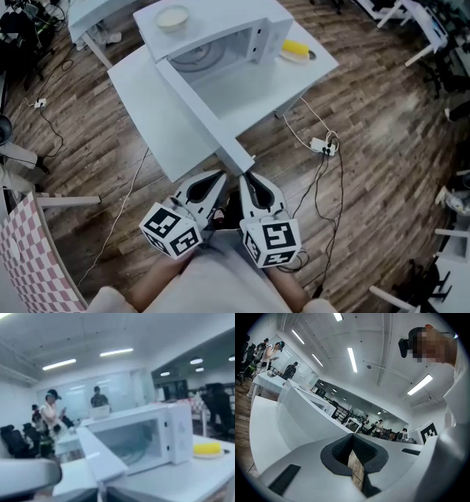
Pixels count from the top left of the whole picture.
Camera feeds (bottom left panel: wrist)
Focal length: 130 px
What is the direct line distance between the microwave at (152, 437) and pixel (25, 384)? [feet]
About 19.4 feet.
What is the direct line distance between pixel (18, 374) and pixel (126, 388)? [feet]
About 14.5 feet.
What is the direct line distance between pixel (9, 403) and pixel (64, 389)? [feet]
About 7.8 feet.
What is the direct line distance between pixel (28, 371) and pixel (174, 487)? [feet]
About 20.0 feet.
Pixel (25, 384) or the microwave at (152, 437): which one is nearer the camera?
The microwave at (152, 437).
depth of pixel (9, 403)
[feet]
About 11.2 feet.
Which is further off, pixel (64, 389) or pixel (18, 374)?
Pixel (64, 389).
